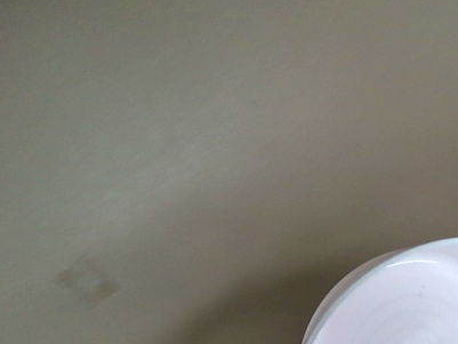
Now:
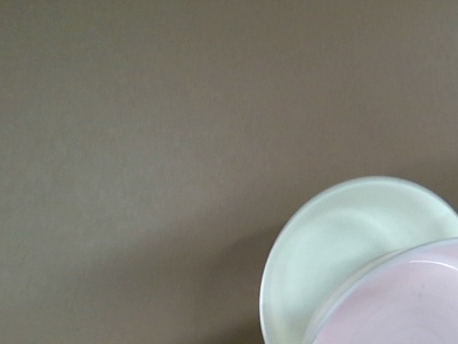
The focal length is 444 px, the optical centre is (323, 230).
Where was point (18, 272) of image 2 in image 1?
[453, 35]
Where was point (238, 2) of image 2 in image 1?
out of view
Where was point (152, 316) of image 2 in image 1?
out of view
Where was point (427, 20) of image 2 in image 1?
out of view
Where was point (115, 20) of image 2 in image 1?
out of view
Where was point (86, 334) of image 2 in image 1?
out of view
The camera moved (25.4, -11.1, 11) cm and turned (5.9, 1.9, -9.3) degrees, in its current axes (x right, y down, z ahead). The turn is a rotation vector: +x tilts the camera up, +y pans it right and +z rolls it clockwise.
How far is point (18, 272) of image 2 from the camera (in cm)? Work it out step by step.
Match in image 1: (453, 35)
Lens distortion: small
With the camera's turn undone = (453, 35) rotated by (-5.9, -1.9, 9.3) degrees = (458, 110)
Shift in x = 458 - 18 = 440 px
Pixels from centre = 458 - 323 = 135 px
Depth = (focal length * move right - pixels from centre * move ahead) / shift = (444 * 25.4 - 135 * 11) / 440 = (11277.6 - 1485) / 440 = 9792.6 / 440 = 22.3 cm
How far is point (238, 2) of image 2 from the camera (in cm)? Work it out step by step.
Match in image 1: out of view, so can't triangulate
Estimated depth ~ 24.7 cm
